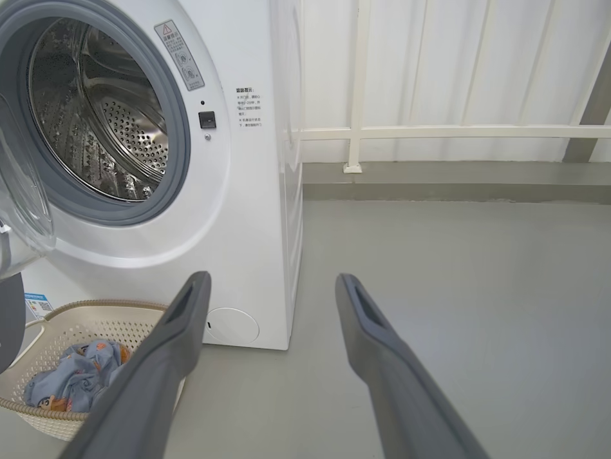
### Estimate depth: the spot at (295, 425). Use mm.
514mm.

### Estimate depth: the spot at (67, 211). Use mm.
486mm.

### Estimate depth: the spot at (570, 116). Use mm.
1178mm.

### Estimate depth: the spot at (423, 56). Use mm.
1115mm.

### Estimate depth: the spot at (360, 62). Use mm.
1094mm.

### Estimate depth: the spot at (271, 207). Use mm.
450mm.

